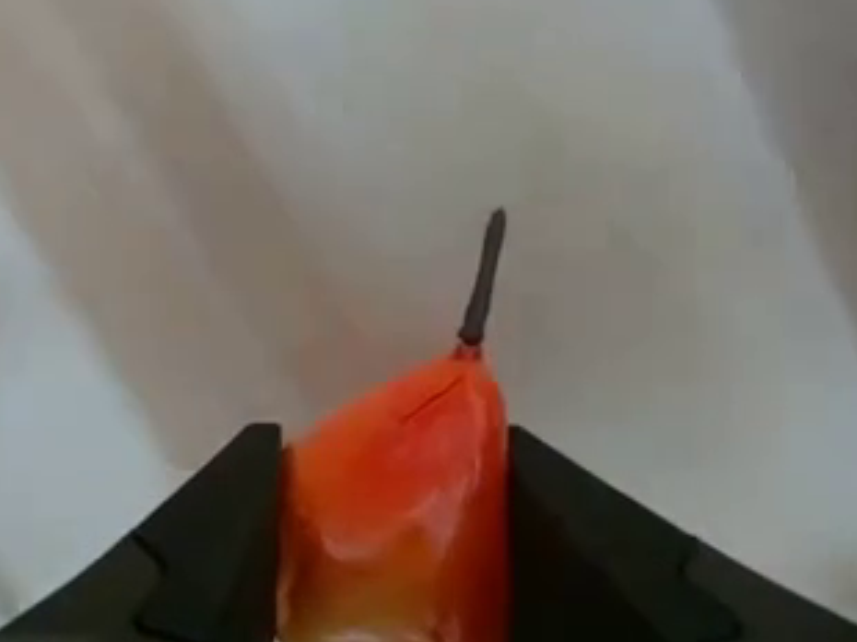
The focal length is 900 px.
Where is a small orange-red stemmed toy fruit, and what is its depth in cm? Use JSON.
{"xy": [399, 518], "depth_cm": 9.0}
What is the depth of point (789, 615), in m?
0.062
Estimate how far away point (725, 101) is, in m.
0.100
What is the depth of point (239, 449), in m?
0.096
